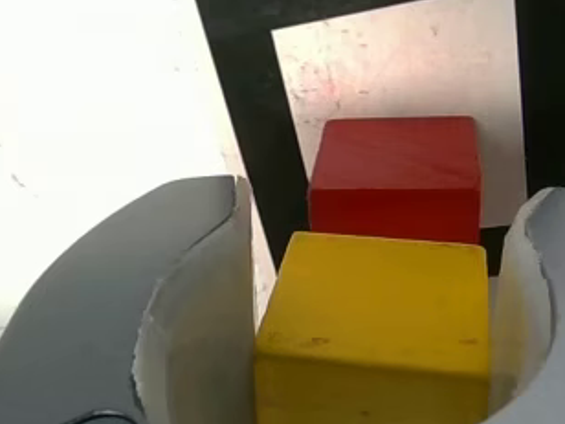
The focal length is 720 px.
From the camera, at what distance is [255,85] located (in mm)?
202

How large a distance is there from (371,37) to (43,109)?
0.329 ft

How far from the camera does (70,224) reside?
0.238 meters

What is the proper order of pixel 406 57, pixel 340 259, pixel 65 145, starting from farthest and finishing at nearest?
pixel 65 145 → pixel 406 57 → pixel 340 259

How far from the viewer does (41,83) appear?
0.212 meters

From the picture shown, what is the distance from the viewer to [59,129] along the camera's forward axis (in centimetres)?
21.9

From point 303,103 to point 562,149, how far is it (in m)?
0.071

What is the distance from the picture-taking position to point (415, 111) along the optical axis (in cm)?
19.9

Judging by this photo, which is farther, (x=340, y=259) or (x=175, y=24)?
(x=175, y=24)

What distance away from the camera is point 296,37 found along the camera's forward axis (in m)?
0.193

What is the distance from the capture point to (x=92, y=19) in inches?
7.82

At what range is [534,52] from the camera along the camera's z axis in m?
0.186

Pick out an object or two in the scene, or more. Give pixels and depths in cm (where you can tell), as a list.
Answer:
- yellow cube [373, 342]
- red cube [398, 177]: 17.4 cm

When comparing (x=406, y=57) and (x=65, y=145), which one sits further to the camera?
(x=65, y=145)

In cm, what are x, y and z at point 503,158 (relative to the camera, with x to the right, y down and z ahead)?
(6.1, -1.5, 20.3)

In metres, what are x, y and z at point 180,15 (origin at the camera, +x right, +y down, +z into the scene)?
(-0.028, -0.053, 0.195)

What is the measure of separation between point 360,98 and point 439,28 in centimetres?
2.7

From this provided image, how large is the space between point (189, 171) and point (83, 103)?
0.038m
